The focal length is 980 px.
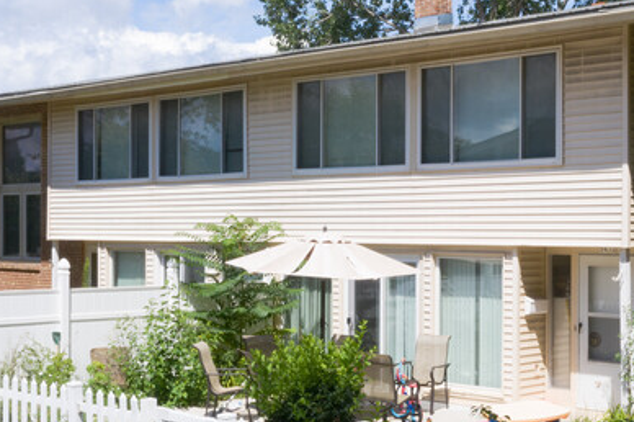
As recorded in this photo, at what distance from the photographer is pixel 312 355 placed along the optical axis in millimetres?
5686

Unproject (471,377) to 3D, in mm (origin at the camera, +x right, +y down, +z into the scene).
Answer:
(2242, 2404, 13971)

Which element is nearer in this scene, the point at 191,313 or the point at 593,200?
the point at 593,200

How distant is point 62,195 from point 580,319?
11412mm

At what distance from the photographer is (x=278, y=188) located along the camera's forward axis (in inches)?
656

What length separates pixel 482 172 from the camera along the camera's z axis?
45.2 ft

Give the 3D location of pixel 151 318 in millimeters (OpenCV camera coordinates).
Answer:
(-2660, 1732, 15949)

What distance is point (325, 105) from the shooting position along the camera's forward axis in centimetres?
1608

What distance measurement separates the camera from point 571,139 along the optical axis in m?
12.8

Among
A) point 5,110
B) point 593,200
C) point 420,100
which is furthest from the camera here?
point 5,110

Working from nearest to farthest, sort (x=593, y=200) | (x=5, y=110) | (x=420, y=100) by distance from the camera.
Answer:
1. (x=593, y=200)
2. (x=420, y=100)
3. (x=5, y=110)

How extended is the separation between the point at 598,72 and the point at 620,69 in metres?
0.32

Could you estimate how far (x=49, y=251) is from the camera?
2136 centimetres

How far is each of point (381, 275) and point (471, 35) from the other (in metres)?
3.63

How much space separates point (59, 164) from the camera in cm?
2071

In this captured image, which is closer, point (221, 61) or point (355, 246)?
point (355, 246)

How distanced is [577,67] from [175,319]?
7.50 metres

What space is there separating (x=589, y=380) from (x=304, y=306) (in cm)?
505

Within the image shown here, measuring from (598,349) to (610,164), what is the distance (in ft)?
9.25

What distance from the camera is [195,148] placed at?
18.3 metres

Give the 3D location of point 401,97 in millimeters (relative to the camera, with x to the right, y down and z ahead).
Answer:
(1308, -1750, 15024)

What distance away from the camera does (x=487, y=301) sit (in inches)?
548

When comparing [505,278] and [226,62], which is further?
[226,62]
